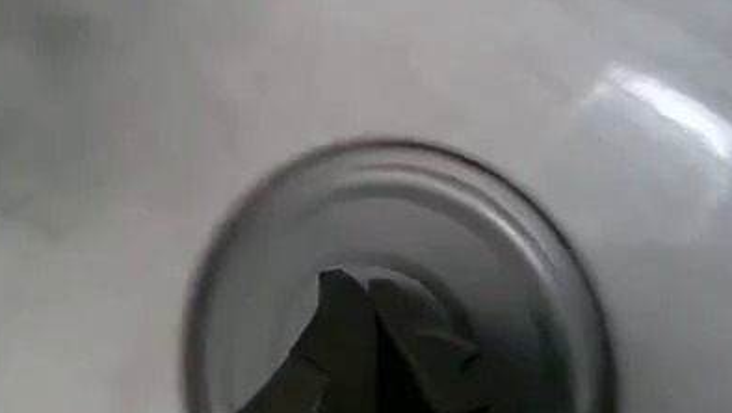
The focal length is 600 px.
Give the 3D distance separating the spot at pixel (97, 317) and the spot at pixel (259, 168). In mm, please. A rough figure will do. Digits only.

75

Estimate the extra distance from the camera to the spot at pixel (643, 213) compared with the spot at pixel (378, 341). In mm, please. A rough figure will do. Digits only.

42

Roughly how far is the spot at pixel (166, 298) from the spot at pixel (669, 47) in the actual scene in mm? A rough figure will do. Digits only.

143

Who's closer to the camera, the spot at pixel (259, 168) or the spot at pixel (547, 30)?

spot at pixel (547, 30)

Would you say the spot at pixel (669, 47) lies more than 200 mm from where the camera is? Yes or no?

no

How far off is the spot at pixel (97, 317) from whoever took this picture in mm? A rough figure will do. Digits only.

185

